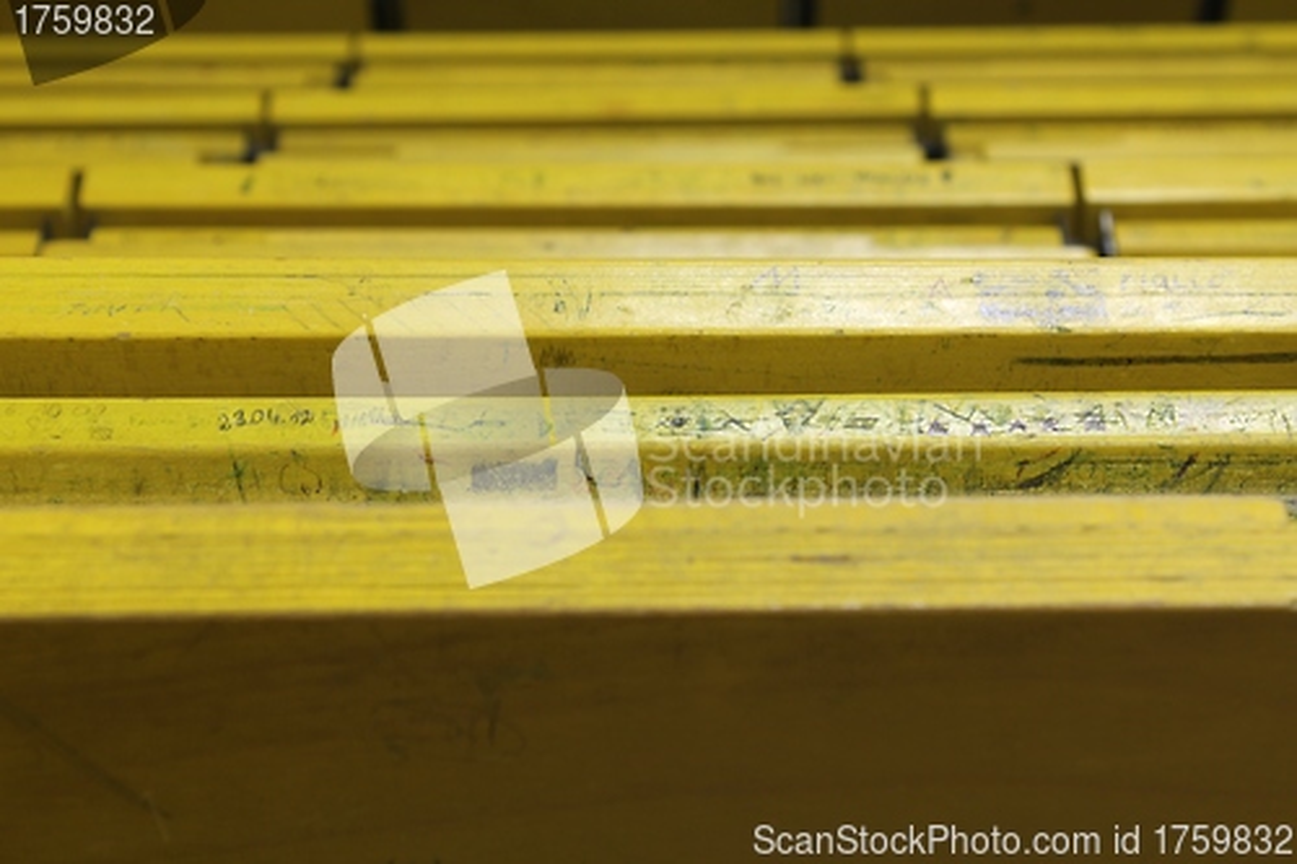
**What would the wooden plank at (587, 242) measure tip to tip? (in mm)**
1200 mm.

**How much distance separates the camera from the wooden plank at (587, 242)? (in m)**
2.080 m.

